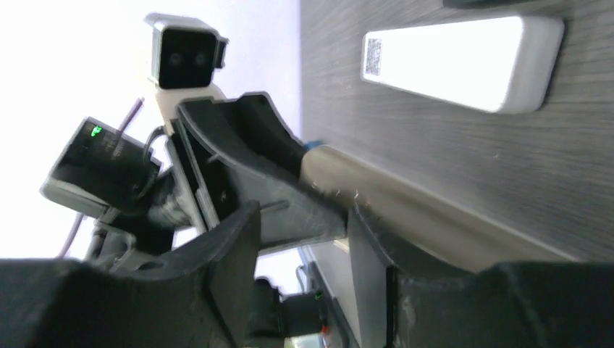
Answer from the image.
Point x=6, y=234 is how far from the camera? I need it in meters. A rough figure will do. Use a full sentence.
The camera is separated from point x=6, y=234 by 0.64 m.

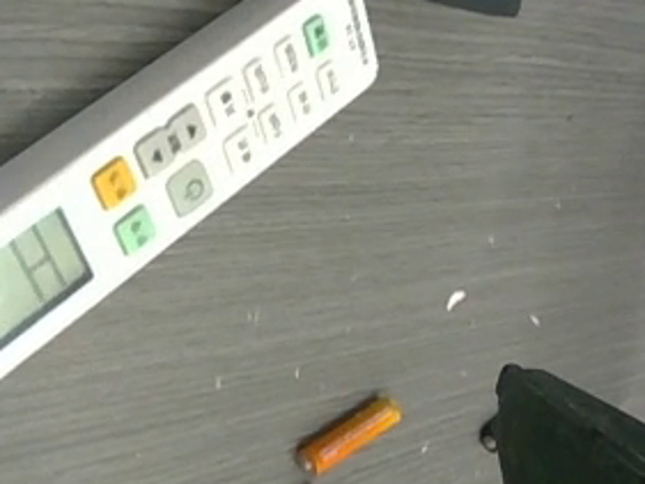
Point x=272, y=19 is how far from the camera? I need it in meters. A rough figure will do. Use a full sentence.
The camera is separated from point x=272, y=19 by 0.25 m.

